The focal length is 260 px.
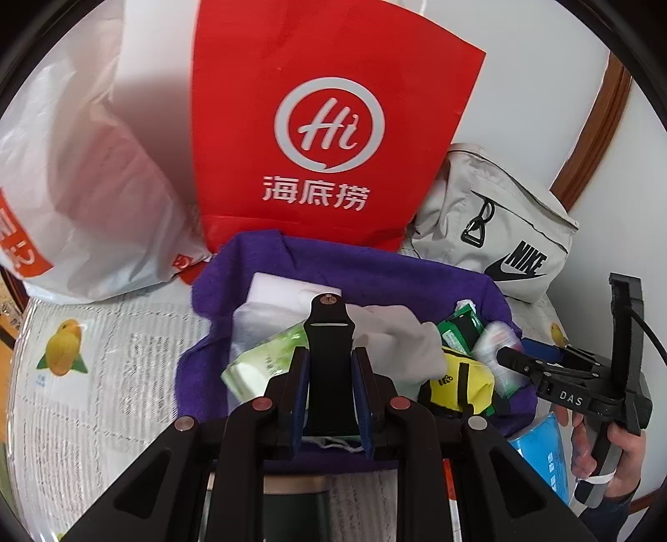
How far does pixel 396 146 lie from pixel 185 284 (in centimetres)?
24.1

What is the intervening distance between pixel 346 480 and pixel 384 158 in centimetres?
27.2

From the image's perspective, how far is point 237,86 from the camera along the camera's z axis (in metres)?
0.133

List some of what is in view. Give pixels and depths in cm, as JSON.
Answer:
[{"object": "black strap", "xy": [328, 334], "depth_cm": 12.9}]

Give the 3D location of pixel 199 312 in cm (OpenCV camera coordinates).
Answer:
(-10.0, 1.8, 17.9)

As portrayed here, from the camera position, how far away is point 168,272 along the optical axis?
0.226m

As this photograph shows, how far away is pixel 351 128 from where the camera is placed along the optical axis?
17.2cm

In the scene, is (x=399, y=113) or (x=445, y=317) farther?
(x=445, y=317)

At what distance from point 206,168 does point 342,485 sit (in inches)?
11.41

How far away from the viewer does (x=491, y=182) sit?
256mm

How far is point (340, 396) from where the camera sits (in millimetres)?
113

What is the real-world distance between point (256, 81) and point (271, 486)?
0.258 m

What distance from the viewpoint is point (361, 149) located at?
0.189 metres

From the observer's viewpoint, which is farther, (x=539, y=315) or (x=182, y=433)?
(x=539, y=315)

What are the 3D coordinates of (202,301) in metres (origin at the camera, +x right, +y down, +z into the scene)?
(-0.101, 0.009, 0.186)

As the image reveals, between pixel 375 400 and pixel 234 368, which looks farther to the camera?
pixel 234 368

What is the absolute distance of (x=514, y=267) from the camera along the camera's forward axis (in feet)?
0.977

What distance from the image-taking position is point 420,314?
281 mm
